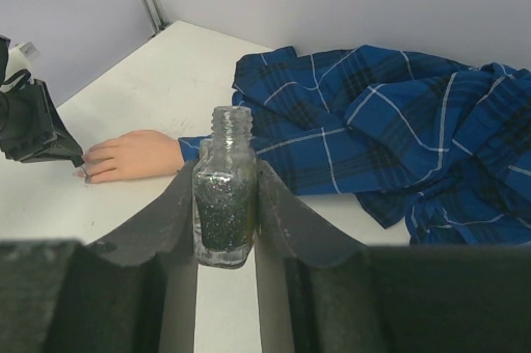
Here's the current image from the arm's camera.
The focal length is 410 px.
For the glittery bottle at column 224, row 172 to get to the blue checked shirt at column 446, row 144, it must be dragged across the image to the right.
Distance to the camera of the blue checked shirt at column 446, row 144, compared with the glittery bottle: farther.
